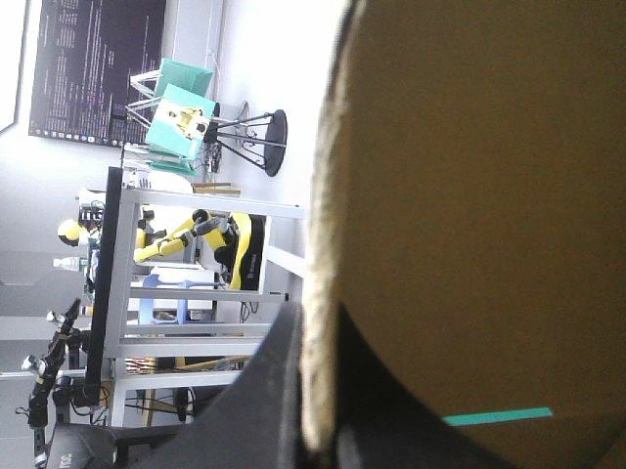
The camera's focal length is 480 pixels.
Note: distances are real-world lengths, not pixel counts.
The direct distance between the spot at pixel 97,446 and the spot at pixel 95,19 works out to 4.57 m.
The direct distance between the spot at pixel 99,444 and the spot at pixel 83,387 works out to 0.50 m.
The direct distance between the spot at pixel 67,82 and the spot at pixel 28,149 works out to 0.75 m.
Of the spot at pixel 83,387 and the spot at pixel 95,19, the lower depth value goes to the spot at pixel 83,387.
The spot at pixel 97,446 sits 1.31 m from the camera.
